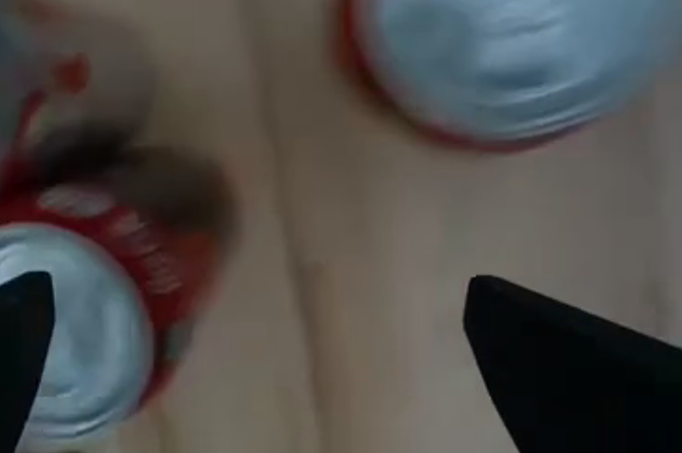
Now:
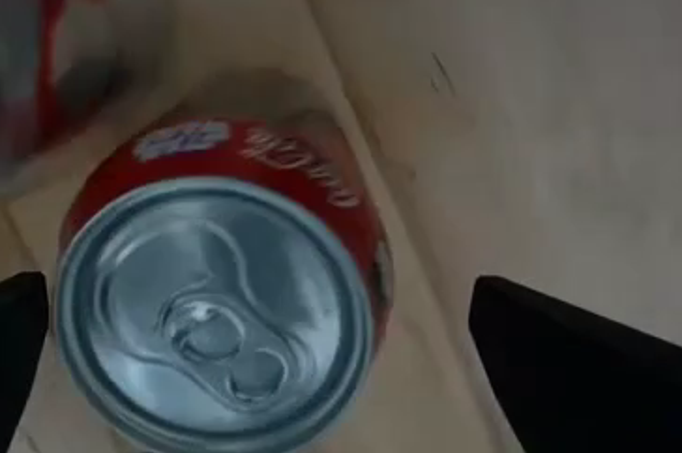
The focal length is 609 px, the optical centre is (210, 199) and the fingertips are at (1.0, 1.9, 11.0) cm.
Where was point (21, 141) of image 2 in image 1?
out of view
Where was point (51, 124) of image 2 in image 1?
[15, 175]
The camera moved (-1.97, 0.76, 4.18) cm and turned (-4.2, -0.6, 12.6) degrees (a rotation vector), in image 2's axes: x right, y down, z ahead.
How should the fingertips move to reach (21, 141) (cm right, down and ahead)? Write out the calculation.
Same point in image 1: out of view, so can't triangulate
Depth ~ 10.7 cm
Right of the camera = (x - centre x) * depth / focal length = (21 - 210) * 10.7 / 609 = -3.3 cm
Down from the camera = (y - centre y) * depth / focal length = (141 - 199) * 10.7 / 609 = -1.0 cm
From the fingertips = (right, down, depth) - fingertips = (-3.3, -1.0, 10.7) - (1.0, 1.9, 11.0) = (-4.3, -2.9, -0.3) cm
Between the fingers? no
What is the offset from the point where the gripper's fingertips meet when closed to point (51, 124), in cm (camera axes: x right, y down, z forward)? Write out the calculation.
Same point in image 1: (15, 175)
Lens distortion: small
With the camera's turn undone = (15, 175) rotated by (4.2, 0.6, -12.6) degrees = (16, 173)
Shift in y = 173 - 124 = 49 px
Pixels from centre = 173 - 199 = -26 px
Depth = (focal length * move down - pixels from centre * move ahead) / shift = (609 * 0.76 - (-26) * 4.18) / 49 = (462.84 - (-108.68)) / 49 = 571.52 / 49 = 11.7 cm
Right of the camera = (x - centre x) * depth / focal length = (51 - 210) * 11.7 / 609 = -3.1 cm
Down from the camera = (y - centre y) * depth / focal length = (124 - 199) * 11.7 / 609 = -1.4 cm
From the fingertips = (right, down, depth) - fingertips = (-3.1, -1.4, 11.7) - (1.0, 1.9, 11.0) = (-4.1, -3.3, 0.7) cm
Between the fingers? no
